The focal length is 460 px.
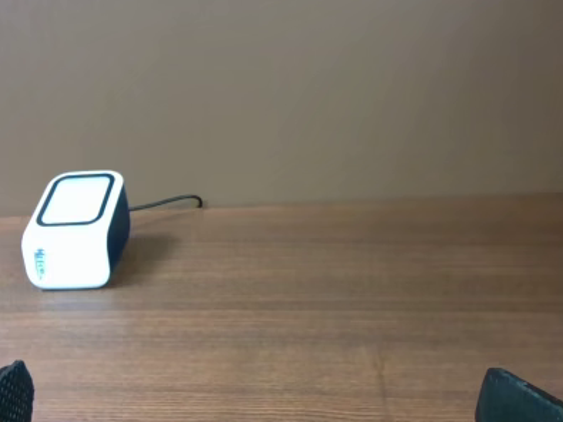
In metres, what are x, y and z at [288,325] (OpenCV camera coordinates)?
(0.005, 0.099, 0.398)

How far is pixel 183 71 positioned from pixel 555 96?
446 millimetres

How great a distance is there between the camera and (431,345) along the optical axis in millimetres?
371

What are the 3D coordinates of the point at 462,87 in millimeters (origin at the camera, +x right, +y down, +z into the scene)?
(215, -147, 566)

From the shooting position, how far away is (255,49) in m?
0.547

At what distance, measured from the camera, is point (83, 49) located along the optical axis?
0.546 m

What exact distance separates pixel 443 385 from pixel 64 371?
28.9 centimetres

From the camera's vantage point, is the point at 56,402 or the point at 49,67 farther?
the point at 49,67

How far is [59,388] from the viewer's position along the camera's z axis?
34.0cm

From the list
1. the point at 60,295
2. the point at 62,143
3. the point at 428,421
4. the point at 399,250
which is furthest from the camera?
the point at 62,143

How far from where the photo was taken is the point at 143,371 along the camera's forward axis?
0.353 m

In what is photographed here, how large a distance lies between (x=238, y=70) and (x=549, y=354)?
42.6cm

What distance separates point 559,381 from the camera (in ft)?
1.096

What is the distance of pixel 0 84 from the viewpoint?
565mm

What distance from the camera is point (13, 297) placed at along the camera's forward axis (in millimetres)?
454

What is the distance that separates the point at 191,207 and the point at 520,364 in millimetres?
432

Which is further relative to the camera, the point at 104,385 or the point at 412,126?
the point at 412,126

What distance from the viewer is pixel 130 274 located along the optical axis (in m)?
0.485

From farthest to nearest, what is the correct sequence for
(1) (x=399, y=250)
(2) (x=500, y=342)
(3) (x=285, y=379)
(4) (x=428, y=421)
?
1. (1) (x=399, y=250)
2. (2) (x=500, y=342)
3. (3) (x=285, y=379)
4. (4) (x=428, y=421)

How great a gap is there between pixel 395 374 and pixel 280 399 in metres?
0.089

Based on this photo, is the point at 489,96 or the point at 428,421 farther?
the point at 489,96

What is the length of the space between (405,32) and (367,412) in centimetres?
41.7

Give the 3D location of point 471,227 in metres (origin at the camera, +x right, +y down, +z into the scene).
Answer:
(0.219, 0.019, 0.548)
